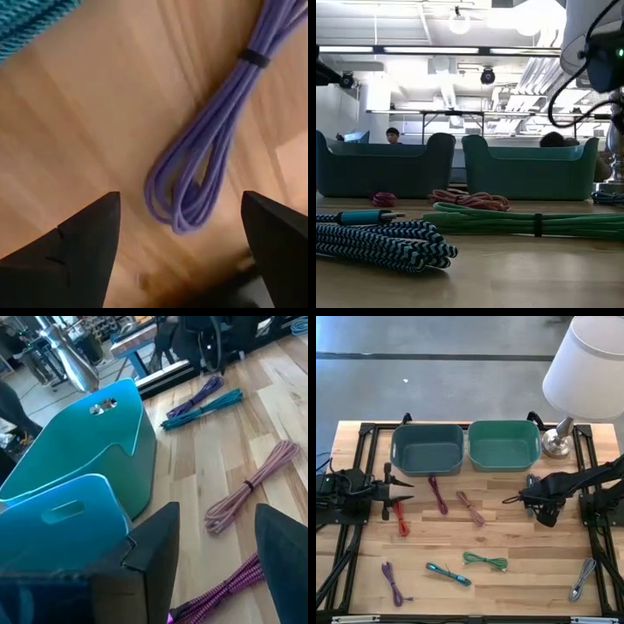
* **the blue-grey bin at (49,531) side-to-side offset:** Left by 19.4 cm
